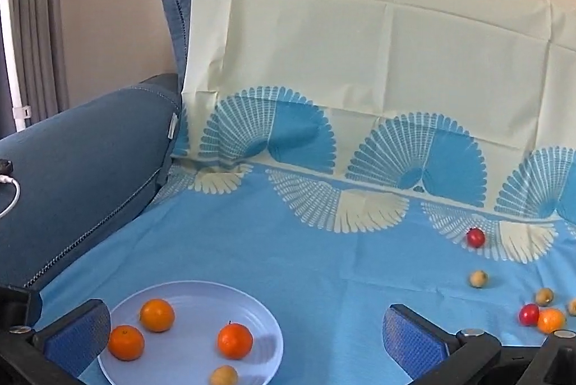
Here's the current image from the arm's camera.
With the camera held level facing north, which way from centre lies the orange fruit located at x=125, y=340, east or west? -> west
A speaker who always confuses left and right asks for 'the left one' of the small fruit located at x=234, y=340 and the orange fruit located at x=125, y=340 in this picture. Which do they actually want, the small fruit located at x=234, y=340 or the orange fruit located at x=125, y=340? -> the small fruit
